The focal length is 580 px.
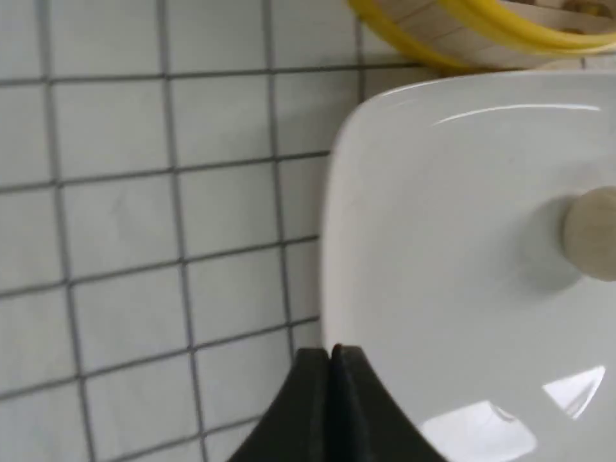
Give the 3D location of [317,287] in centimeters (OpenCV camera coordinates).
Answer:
(0.5, 2.8, 29.0)

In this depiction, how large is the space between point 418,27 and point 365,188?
7.9 centimetres

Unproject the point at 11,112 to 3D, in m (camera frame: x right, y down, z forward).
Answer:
(-0.120, -0.048, 0.236)

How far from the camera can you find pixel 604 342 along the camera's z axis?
35.5cm

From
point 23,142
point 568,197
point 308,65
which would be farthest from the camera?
point 568,197

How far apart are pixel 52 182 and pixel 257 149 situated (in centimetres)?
9.1

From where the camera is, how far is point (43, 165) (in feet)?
0.791

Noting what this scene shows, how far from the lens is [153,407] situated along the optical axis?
0.263 m

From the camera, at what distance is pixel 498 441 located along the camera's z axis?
32.8cm

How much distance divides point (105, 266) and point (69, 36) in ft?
0.321

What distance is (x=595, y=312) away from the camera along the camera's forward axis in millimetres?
352

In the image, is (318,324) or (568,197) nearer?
(318,324)

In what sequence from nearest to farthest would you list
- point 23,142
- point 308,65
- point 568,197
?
point 23,142 < point 308,65 < point 568,197

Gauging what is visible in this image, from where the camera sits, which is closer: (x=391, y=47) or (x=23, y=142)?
(x=23, y=142)

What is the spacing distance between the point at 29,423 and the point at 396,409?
8.22 inches

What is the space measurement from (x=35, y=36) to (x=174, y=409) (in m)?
0.172

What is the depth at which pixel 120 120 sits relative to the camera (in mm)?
251

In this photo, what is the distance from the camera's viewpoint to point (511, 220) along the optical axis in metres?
0.323

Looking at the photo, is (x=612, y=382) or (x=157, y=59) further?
(x=612, y=382)

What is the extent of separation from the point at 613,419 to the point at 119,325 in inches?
11.98

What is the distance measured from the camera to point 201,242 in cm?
26.7

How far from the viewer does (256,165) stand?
275 mm

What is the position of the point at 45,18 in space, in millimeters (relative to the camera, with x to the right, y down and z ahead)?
(-107, -87, 239)
